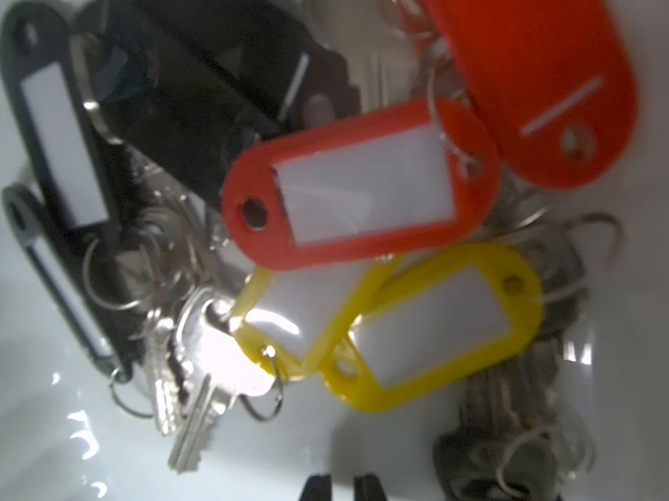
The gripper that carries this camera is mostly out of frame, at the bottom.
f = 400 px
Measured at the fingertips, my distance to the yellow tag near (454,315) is 52 mm.
